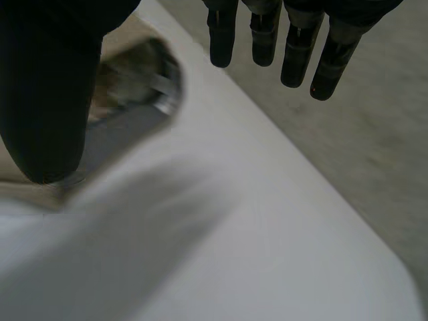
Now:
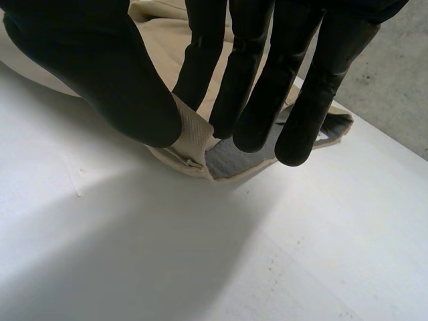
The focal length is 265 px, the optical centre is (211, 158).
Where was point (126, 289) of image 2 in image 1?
out of view
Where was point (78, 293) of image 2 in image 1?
out of view
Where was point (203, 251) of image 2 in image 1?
[48, 229]
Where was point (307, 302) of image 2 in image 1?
[130, 283]
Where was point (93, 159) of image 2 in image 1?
out of view
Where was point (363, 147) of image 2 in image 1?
[273, 168]
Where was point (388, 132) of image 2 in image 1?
[310, 159]
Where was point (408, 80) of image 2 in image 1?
[331, 117]
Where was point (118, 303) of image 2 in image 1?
out of view
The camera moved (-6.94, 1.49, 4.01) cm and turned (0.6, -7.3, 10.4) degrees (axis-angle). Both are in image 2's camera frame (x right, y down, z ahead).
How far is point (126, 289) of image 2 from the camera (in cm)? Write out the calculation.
In image 1: out of view, so can't triangulate
Depth ≈ 11.0 cm
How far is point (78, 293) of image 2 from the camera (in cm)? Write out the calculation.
In image 1: out of view, so can't triangulate
Depth ≈ 10.2 cm
